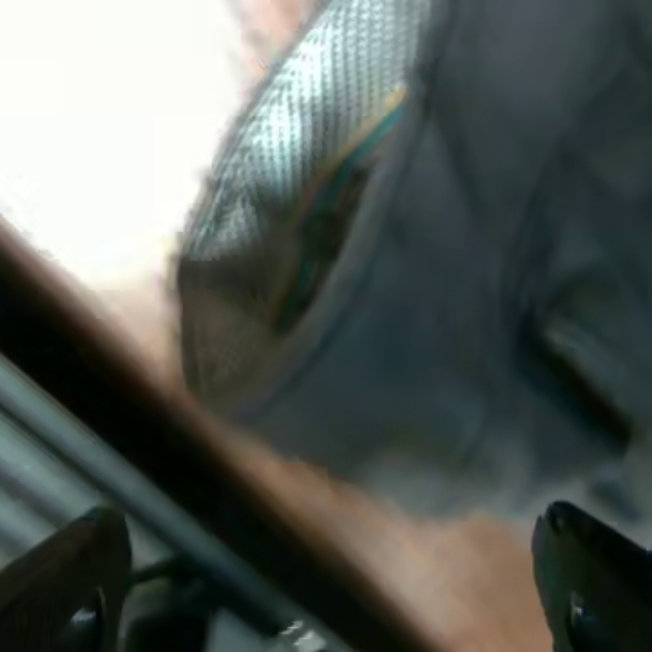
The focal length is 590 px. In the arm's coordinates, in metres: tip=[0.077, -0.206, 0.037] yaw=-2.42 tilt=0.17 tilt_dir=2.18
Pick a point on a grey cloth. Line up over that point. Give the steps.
Grey cloth: at (636, 196)
Where the gripper would land: (332, 348)
Gap right in the picture ≈ 0.059 m
Gap up in the picture ≈ 0.038 m
Picture right, in the arm's axes = (cos(yaw), sin(yaw)) = (cos(-2.42), sin(-2.42)) = (-0.751, -0.661)
Picture up, in the arm's axes = (-sin(yaw), cos(yaw)) = (0.661, -0.751)
Move = gap right × picture right + gap up × picture up = 0.059 × (-0.751, -0.661) + 0.038 × (0.661, -0.751) = (-0.019, -0.068) m
New position = tip + move = (0.077, -0.206) + (-0.019, -0.068) = (0.058, -0.274) m
Distance to move = √((-0.019)² + (-0.068)²) = 0.071 m
Already lined up (within 0.02 m)? 0.071 ≥ 0.02, so no
